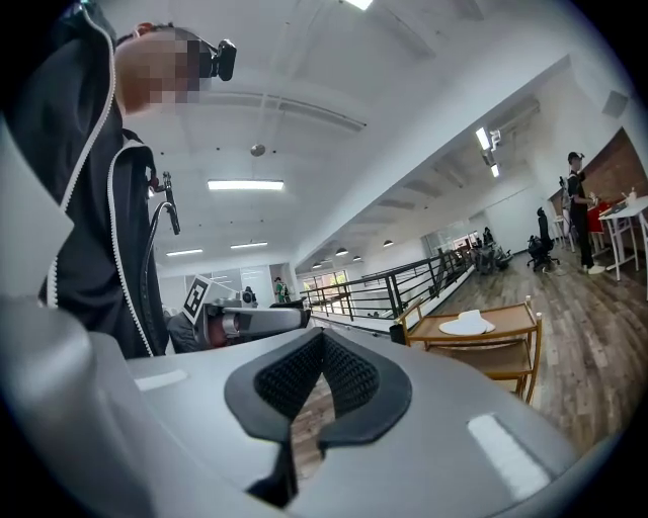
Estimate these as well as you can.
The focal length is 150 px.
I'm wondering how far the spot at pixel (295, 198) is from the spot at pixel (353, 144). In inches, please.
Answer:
~90.4 in.
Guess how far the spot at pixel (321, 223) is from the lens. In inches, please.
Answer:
~159.4 in.
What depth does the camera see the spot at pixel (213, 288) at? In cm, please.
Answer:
~17.6 cm.
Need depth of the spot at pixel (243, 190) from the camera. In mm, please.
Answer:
~3329 mm.
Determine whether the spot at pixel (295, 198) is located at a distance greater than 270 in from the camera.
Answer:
No.
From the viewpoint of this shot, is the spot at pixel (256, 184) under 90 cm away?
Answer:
No.
